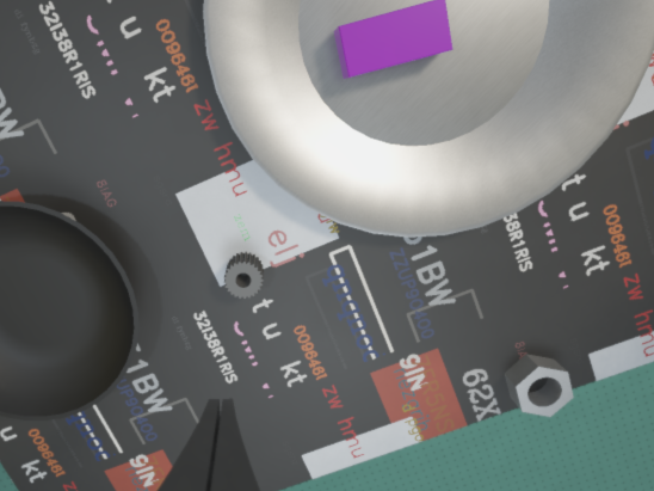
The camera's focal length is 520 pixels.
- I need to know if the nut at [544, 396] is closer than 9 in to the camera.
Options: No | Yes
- No
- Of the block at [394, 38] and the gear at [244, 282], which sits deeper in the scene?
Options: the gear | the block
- the gear
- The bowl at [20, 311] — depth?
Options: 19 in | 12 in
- 12 in
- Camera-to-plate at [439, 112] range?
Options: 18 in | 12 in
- 12 in
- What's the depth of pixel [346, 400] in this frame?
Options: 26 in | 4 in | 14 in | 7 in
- 14 in
